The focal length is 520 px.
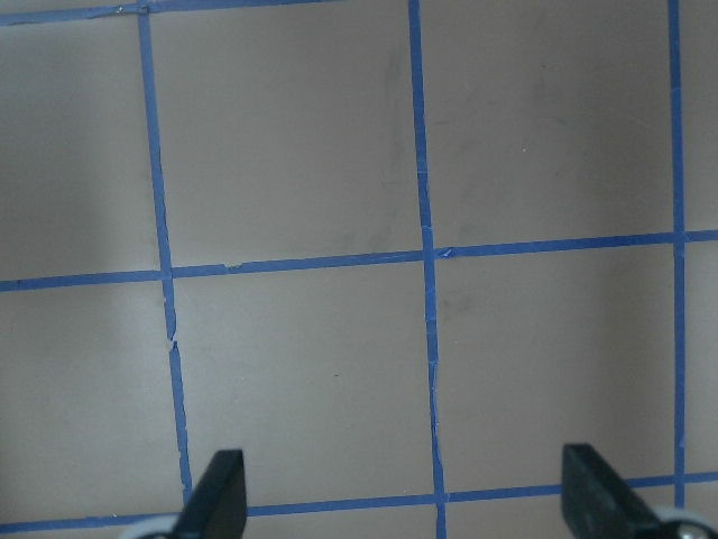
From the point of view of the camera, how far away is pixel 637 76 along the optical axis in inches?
18.68

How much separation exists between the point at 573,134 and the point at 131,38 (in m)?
0.409

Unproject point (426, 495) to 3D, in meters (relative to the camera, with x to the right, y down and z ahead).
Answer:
(0.065, 0.219, 0.507)

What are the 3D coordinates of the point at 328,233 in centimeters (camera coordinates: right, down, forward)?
(-3.0, -3.6, 48.3)

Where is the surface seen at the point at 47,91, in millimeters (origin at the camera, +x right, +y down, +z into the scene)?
(-282, -162, 466)

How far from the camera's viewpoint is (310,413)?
1.634 ft

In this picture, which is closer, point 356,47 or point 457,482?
point 356,47

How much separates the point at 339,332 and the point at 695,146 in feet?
1.225

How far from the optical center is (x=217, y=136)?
47.3cm

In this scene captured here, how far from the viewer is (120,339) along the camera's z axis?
0.487 metres

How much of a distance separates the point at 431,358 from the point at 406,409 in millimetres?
54

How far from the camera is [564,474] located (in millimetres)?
144

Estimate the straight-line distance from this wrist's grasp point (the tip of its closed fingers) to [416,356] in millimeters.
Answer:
338

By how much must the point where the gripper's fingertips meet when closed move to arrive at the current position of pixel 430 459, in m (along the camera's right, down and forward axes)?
(0.055, 0.125, 0.344)

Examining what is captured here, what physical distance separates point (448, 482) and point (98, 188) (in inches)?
16.97

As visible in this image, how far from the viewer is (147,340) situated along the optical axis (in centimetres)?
48.8

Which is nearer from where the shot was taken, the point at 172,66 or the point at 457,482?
the point at 172,66

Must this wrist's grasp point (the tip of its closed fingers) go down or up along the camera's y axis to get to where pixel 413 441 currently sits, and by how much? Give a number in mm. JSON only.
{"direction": "down", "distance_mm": 107}

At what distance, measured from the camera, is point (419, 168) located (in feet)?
1.572

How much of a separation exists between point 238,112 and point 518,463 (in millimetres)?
424

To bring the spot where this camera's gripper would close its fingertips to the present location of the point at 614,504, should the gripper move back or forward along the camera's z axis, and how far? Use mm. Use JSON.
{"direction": "back", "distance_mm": 45}

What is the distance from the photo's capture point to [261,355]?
1.615 feet

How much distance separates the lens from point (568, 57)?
0.472m

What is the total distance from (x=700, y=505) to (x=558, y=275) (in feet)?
0.904
